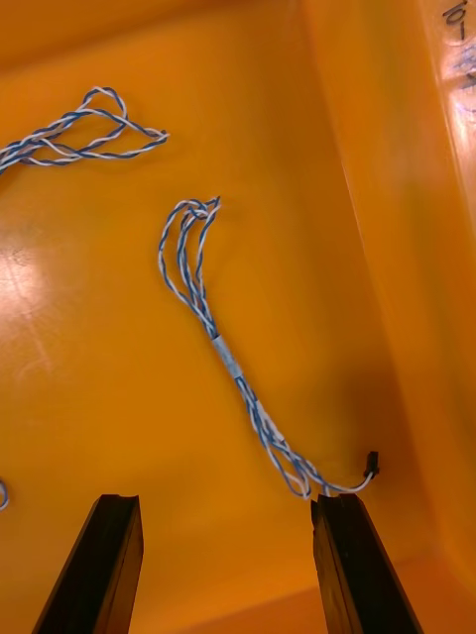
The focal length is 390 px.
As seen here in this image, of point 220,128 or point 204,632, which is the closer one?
point 220,128

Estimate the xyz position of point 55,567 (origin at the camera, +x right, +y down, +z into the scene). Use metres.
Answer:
(-0.083, 0.119, 0.183)

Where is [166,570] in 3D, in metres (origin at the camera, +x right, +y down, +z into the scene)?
(-0.031, 0.122, 0.186)

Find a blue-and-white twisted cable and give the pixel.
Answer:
(230, 357)

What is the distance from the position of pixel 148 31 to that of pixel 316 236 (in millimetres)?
109

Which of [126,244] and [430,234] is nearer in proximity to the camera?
[430,234]

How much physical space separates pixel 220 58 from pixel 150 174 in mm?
56

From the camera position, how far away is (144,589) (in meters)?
0.187

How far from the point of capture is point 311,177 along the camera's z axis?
168mm

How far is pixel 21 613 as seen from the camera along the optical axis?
0.186 meters

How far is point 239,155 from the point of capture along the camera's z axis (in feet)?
0.544

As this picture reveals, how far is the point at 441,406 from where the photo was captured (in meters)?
0.159

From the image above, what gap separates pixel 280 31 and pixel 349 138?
5.3 centimetres

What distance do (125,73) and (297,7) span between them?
3.00 inches

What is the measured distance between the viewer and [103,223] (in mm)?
166

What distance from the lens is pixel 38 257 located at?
16.7 cm

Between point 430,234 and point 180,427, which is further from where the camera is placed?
point 180,427

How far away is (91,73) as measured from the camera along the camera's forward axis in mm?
159
